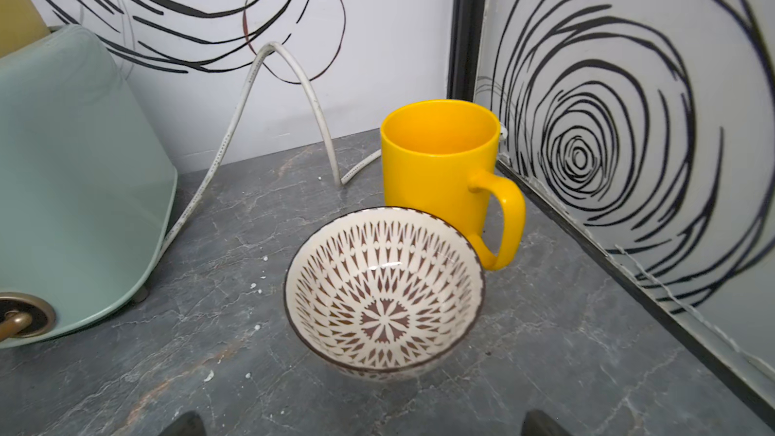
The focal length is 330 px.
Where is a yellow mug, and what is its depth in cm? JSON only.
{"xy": [443, 162], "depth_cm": 19.9}
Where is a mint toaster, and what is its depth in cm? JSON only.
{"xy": [23, 192], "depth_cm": 18.9}
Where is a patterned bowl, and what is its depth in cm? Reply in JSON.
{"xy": [383, 295], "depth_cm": 23.3}
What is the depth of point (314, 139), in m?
0.480
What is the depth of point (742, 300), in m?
0.218
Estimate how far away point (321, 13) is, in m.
0.394
